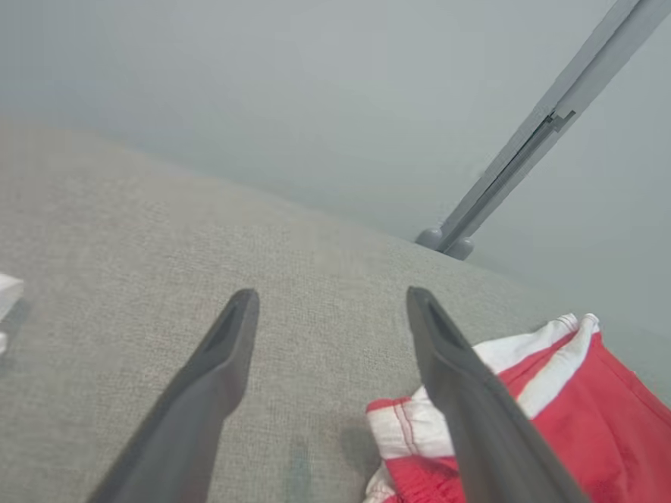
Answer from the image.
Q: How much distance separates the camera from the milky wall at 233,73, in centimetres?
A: 49 centimetres
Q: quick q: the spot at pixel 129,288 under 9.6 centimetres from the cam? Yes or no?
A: no
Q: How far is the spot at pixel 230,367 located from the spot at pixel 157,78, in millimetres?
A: 521 millimetres
